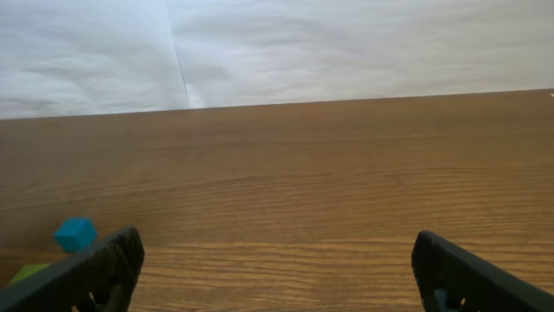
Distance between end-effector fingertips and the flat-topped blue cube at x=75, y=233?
about 31.1 cm
